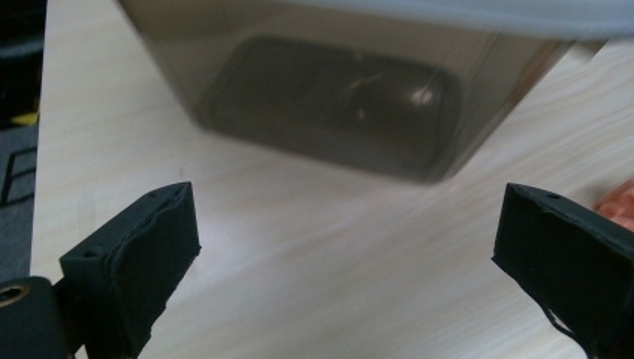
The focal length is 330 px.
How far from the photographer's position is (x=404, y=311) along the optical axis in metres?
0.177

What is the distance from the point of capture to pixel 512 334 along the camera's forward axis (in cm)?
17.1

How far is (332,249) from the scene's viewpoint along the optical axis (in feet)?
0.649

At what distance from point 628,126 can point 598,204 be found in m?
0.096

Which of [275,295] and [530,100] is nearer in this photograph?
[275,295]

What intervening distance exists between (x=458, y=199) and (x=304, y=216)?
103mm

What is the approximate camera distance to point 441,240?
0.657ft

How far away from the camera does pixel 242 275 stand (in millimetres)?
189

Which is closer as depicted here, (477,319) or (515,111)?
(477,319)

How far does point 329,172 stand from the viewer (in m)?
0.229

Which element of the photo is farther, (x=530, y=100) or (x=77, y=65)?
(x=77, y=65)

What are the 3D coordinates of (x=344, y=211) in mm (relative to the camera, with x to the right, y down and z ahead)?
(18, 21, 212)

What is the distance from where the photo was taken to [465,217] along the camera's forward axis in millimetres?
209

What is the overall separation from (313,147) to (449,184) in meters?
0.099

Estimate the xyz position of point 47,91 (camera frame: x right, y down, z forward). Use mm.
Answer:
(-234, -76, 280)

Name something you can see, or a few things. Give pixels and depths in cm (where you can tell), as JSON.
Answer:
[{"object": "red block", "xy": [621, 204], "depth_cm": 18.0}, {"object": "lidded container", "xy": [337, 97]}]

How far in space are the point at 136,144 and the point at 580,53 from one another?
0.403 meters

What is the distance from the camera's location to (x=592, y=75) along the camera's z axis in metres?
0.287
